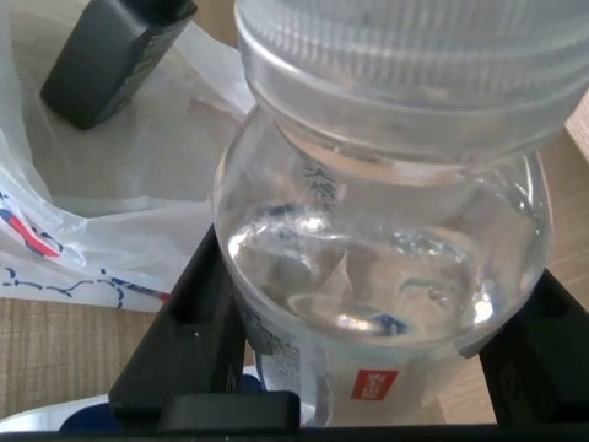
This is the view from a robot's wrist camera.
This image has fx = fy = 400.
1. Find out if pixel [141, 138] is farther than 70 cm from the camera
nope
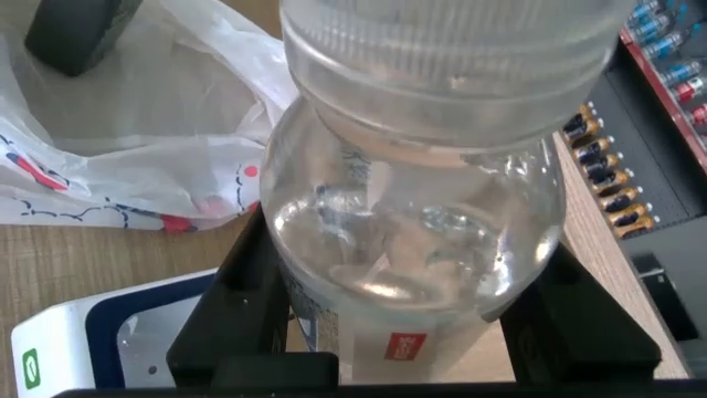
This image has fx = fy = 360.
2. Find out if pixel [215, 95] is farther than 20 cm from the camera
yep
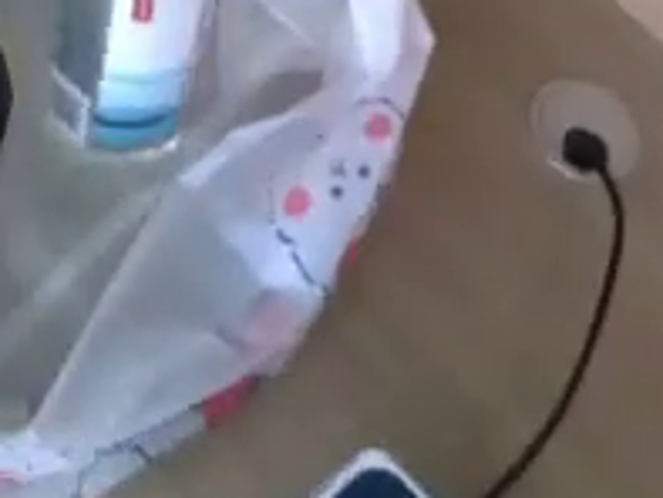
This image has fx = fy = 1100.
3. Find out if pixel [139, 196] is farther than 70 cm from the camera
nope
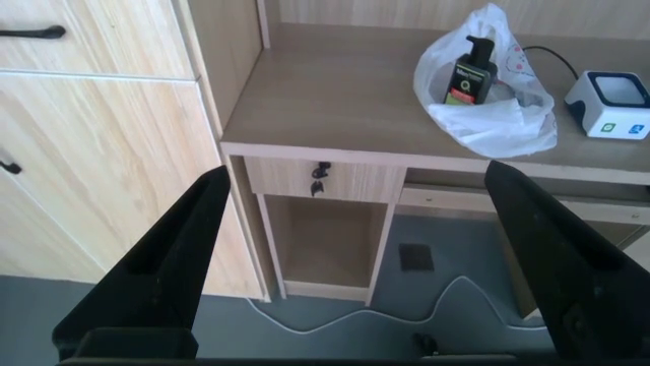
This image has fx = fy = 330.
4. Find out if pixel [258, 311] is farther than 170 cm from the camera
nope
